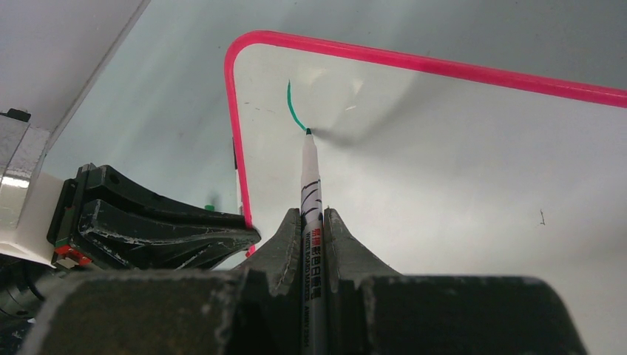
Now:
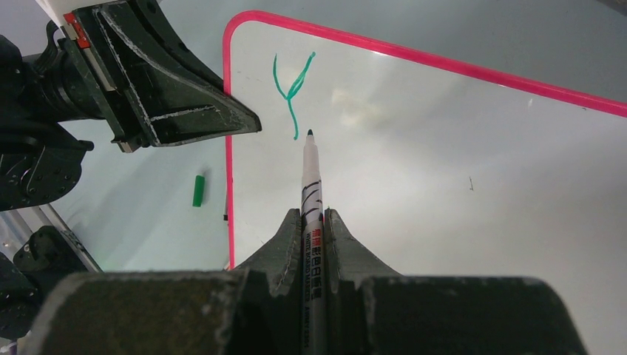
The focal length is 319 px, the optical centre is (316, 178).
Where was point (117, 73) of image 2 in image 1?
moved
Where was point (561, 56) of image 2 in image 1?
[603, 18]
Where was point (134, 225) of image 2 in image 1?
hidden
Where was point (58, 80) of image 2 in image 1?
moved
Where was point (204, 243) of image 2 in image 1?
hidden
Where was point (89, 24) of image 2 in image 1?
moved
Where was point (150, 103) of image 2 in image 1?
moved
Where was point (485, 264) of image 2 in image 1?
hidden
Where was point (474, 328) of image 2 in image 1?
on the gripper
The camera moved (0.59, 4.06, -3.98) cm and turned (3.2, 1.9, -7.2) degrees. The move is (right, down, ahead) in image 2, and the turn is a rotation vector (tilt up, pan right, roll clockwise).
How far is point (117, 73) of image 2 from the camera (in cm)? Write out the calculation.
Match in image 1: it moved, so can't triangulate
Depth ≈ 21.3 cm
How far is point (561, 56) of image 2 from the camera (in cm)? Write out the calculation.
Match in image 1: (603, 18)
Lens distortion: small
Without the rotation = (603, 18) rotated by (-3.2, -1.9, 7.2) degrees = (594, 78)
Shift in x = 594 - 561 = 33 px
Pixels from centre = 594 - 316 = 278 px
Depth = (focal length * move right - pixels from centre * move ahead) / shift = (319 * 0.59 - 278 * (-3.98)) / 33 = (188.21 - (-1106.44)) / 33 = 1294.65 / 33 = 39.2 cm
